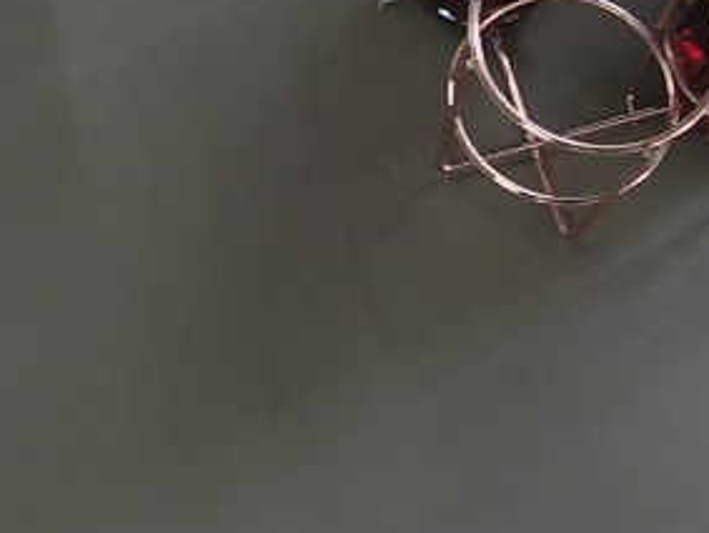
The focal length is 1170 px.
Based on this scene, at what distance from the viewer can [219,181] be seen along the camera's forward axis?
48.5 centimetres

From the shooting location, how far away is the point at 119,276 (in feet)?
1.554

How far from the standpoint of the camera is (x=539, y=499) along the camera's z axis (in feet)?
1.503

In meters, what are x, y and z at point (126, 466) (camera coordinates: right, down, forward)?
(-0.088, 0.077, 0.456)

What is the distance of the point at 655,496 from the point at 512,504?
5.6 cm

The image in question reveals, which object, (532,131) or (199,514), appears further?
(199,514)

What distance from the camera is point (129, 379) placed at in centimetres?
46.4

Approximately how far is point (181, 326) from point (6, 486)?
0.295 feet

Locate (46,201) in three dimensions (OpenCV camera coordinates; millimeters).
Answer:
(-128, -27, 480)

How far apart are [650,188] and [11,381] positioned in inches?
10.73

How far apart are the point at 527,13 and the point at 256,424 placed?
0.212 metres

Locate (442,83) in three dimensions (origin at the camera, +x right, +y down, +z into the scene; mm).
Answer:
(38, -79, 499)

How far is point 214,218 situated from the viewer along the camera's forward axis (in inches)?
18.93

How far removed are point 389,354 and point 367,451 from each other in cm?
3.9

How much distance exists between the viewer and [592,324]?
1.560 ft

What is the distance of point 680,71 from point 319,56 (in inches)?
5.94

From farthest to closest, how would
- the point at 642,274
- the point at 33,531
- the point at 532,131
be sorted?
the point at 642,274 > the point at 33,531 > the point at 532,131

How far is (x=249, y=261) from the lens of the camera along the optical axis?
47.7cm

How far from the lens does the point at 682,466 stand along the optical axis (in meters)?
0.463

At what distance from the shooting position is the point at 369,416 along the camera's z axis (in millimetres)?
464

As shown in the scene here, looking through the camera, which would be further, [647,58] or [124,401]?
[647,58]

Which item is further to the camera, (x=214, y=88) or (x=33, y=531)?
(x=214, y=88)

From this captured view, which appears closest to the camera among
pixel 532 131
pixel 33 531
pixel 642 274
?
pixel 532 131
